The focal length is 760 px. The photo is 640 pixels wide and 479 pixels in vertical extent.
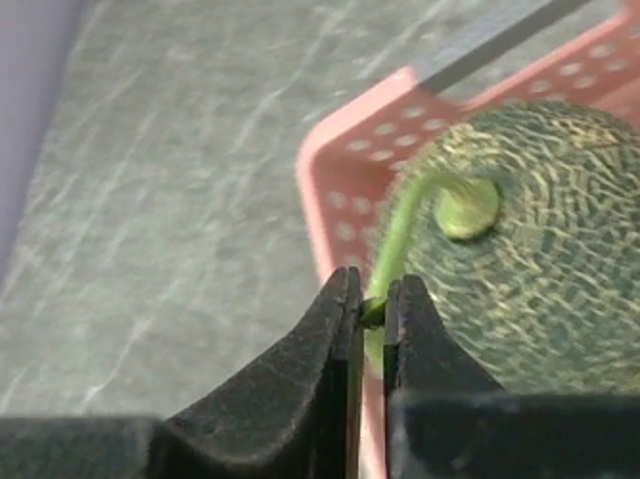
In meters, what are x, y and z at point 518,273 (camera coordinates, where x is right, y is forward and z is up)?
(0.057, 0.212, -0.010)

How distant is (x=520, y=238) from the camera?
213 mm

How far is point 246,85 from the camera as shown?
48.1 cm

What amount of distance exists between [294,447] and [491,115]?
19.3 centimetres

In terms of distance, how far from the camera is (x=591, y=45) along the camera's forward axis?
280 millimetres

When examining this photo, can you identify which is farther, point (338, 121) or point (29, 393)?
point (29, 393)

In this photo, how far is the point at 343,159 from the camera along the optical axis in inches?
12.86

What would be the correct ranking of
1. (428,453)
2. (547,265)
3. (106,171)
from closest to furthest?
(428,453) < (547,265) < (106,171)

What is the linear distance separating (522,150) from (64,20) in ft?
1.734

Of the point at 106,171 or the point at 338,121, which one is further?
the point at 106,171

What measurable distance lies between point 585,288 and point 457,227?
0.040 metres

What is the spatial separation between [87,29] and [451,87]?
1.311ft

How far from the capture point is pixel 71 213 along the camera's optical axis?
0.591 m

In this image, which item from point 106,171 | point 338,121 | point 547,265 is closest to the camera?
point 547,265

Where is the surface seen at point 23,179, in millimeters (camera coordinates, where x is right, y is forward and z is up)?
(-247, 665, 52)

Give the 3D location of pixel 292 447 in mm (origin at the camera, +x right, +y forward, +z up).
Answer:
(-2, 64, -17)

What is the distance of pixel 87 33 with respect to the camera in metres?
0.614

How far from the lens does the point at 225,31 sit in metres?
0.502

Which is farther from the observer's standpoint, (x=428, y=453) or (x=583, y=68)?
(x=583, y=68)

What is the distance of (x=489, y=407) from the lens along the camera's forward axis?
0.120 ft

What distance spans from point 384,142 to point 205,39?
23.8cm

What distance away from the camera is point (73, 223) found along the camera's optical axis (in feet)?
1.927

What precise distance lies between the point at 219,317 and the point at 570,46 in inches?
10.71
